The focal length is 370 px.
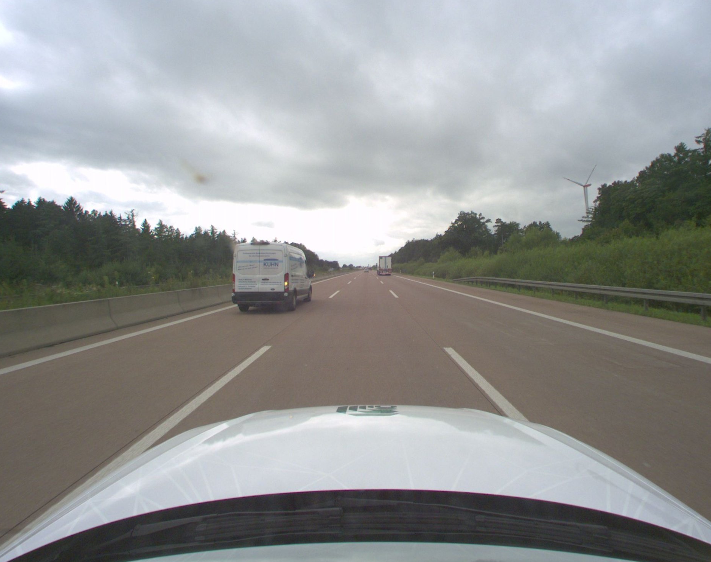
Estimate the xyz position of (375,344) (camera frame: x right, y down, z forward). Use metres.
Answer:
(0.41, 1.24, 7.49)

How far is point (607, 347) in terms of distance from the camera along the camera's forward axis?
269 inches

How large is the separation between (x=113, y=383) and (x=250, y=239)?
5852mm

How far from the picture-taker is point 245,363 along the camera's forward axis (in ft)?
20.3

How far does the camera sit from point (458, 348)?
23.0ft

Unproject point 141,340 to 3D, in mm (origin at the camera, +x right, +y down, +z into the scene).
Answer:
(-4711, 1277, 8272)

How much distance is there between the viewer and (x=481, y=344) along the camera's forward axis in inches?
290

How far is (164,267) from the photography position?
80238 mm

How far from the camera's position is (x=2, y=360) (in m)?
6.66

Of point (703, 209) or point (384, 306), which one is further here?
point (703, 209)

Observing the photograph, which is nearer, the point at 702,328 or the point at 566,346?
the point at 566,346

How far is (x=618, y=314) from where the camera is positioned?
11301 millimetres

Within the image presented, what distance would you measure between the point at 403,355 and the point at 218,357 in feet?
10.7

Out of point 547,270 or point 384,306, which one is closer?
point 384,306

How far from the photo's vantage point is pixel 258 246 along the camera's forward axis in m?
10.4

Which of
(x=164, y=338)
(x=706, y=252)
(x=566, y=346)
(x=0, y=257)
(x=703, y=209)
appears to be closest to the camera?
(x=566, y=346)

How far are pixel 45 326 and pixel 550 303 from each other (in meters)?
15.9

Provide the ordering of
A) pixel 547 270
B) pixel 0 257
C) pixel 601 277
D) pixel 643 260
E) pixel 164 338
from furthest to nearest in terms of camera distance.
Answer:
pixel 0 257 > pixel 547 270 > pixel 601 277 > pixel 643 260 > pixel 164 338

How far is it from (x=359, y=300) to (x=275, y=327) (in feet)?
26.5

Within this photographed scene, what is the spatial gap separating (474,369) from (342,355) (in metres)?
2.28

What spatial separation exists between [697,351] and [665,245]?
1367 cm

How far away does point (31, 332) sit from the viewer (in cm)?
751

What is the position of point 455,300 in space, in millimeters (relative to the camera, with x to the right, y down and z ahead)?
(4589, 868, 16944)
